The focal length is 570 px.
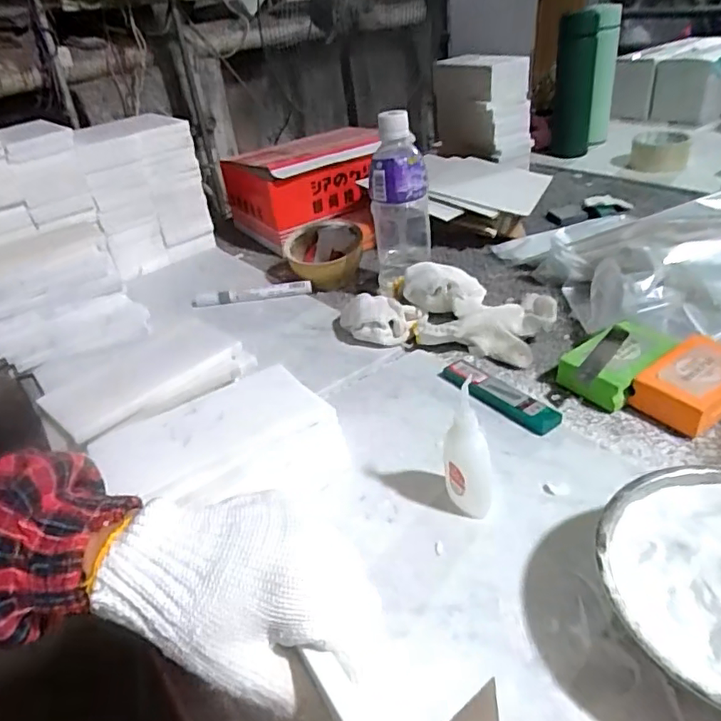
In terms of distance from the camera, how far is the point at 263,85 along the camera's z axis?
249.1 cm

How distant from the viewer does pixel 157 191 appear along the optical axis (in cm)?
79.9

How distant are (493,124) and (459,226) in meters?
0.227

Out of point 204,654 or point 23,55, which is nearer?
point 204,654

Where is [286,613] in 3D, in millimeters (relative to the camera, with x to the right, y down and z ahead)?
(-32, 108, 244)

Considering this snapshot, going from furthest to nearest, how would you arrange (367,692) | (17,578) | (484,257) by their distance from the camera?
1. (484,257)
2. (367,692)
3. (17,578)

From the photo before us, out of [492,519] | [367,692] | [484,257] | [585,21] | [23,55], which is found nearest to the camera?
[367,692]

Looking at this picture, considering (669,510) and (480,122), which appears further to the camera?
(480,122)

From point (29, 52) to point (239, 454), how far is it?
7.656 ft

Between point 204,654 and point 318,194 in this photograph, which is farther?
point 318,194

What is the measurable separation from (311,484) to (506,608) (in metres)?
0.149

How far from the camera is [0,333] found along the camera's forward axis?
0.606 meters

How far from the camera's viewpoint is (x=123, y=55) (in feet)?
6.881

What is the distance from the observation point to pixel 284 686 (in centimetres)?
25.6

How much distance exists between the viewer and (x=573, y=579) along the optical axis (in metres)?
0.343

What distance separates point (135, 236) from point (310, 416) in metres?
0.536

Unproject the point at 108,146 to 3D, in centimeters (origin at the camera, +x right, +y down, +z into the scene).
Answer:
(-32.1, -27.3, 72.6)

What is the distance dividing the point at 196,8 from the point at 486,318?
2113 millimetres

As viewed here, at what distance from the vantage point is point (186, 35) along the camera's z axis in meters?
2.241

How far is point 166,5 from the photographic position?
2140 millimetres

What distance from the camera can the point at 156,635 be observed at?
0.247 m

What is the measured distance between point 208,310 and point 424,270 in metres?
0.282

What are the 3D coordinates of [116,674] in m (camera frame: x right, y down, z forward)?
(-0.260, 0.334, 0.607)
